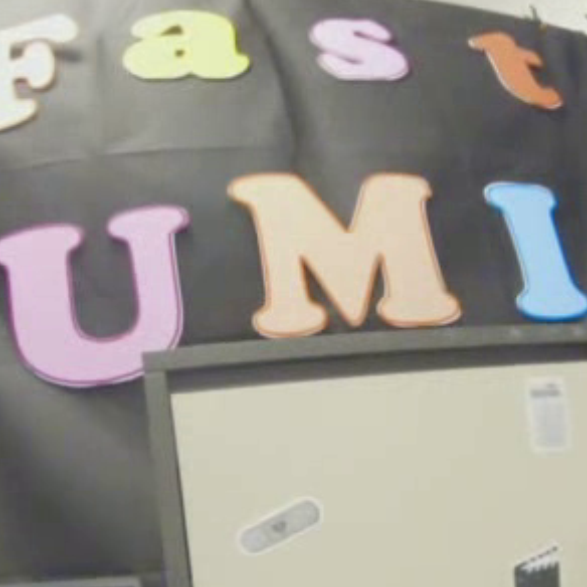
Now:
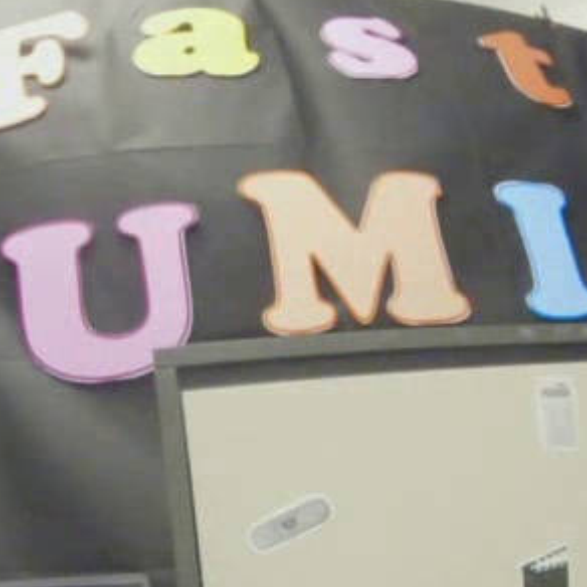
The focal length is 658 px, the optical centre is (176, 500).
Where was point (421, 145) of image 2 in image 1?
[411, 147]
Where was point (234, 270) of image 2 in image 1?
[224, 273]
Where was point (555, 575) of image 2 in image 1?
[547, 576]
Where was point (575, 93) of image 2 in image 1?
[565, 94]
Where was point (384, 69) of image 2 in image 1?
[374, 71]
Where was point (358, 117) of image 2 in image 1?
[348, 119]
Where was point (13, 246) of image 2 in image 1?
[3, 250]
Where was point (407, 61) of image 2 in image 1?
[396, 63]
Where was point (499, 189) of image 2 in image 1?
[489, 191]
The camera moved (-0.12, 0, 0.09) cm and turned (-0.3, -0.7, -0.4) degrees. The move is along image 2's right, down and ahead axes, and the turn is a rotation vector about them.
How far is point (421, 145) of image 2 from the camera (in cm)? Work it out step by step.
Match in image 1: (411, 147)
Lens distortion: too large to triangulate
Depth by eye ≈ 87.3 cm
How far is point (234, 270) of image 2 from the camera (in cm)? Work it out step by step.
Match in image 1: (224, 273)
Lens distortion: too large to triangulate
Depth by eye ≈ 90.3 cm
